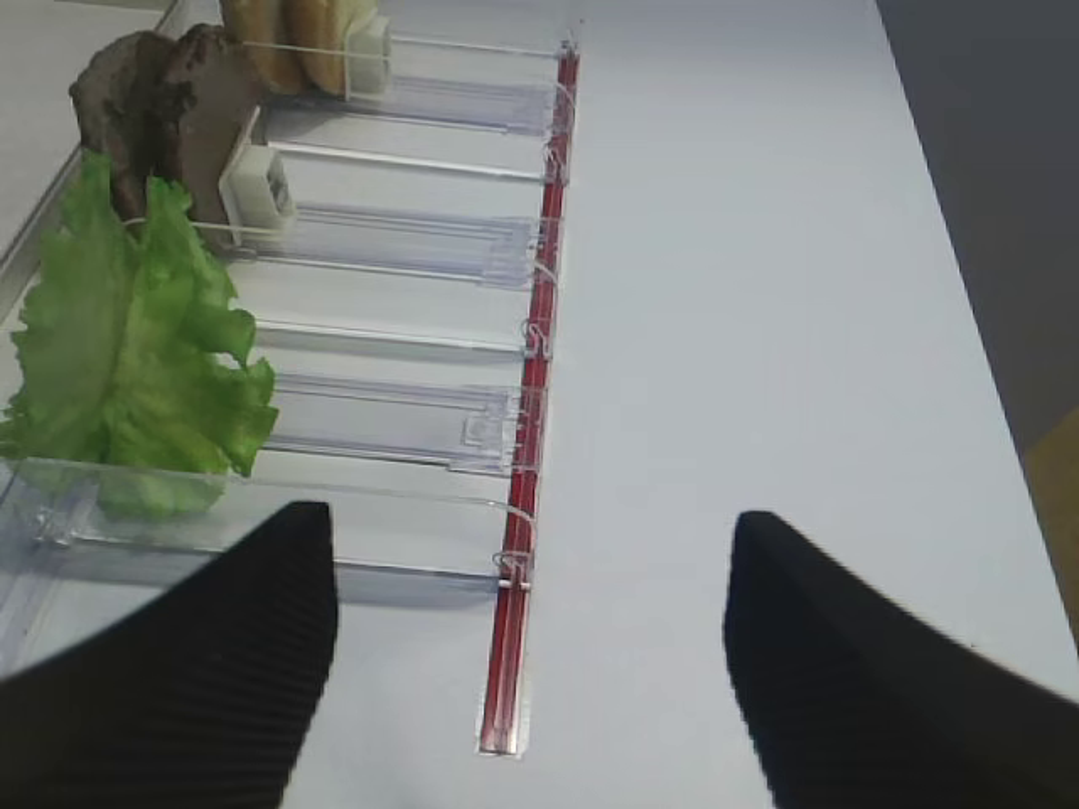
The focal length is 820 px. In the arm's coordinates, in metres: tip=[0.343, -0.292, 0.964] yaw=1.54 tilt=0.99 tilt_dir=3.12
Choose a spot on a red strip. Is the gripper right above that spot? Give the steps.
Red strip: pixel (536, 337)
Spot straight below the gripper: (542, 765)
Offset right in the image ≈ -0.002 m
Offset up in the image ≈ 0.174 m
Image right, in the arm's axes = (cos(yaw), sin(yaw)) = (cos(1.54), sin(1.54)) = (0.031, 1.000)
Image up, in the arm's axes = (-sin(yaw), cos(yaw)) = (-1.000, 0.031)
Move = offset right * image right + offset up * image up = -0.002 * (0.031, 1.000) + 0.174 * (-1.000, 0.031) = (-0.174, 0.003) m
Target = tip + move = (0.343, -0.292) + (-0.174, 0.003) = (0.169, -0.289) m
Distance to move = sqrt((-0.174)^2 + 0.003^2) = 0.174 m
Lined up (within 0.02 m)? 0.174 >= 0.02, so no
